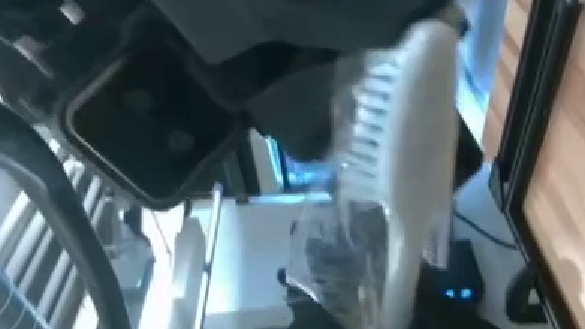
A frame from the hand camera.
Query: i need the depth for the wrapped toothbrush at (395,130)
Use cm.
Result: 8.0 centimetres
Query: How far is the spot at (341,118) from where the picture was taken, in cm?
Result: 9.1 centimetres
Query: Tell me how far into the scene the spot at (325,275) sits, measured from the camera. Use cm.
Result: 8.9 centimetres
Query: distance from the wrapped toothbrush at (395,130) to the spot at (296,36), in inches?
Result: 1.6 inches
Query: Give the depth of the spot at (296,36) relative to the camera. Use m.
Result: 0.109 metres
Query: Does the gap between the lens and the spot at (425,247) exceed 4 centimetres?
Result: yes
